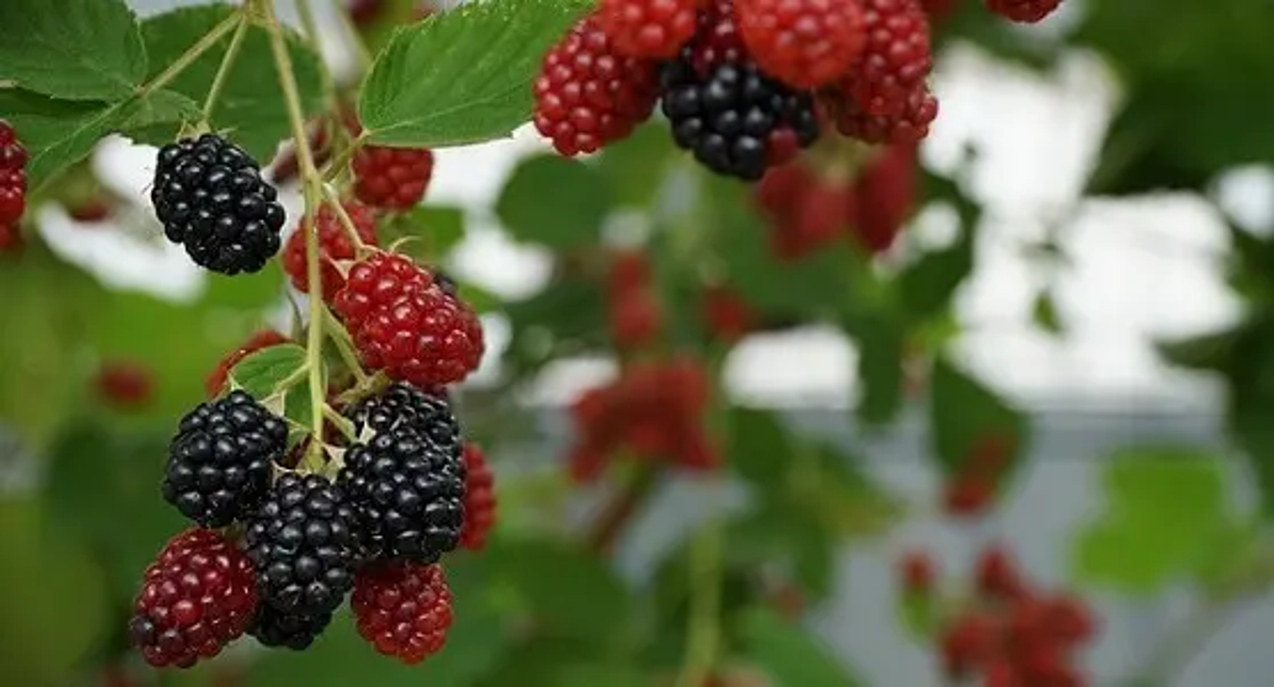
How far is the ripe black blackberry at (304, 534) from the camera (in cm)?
64.4
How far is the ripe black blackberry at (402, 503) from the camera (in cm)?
65.2
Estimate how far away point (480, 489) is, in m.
0.729
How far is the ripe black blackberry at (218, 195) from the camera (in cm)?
67.3
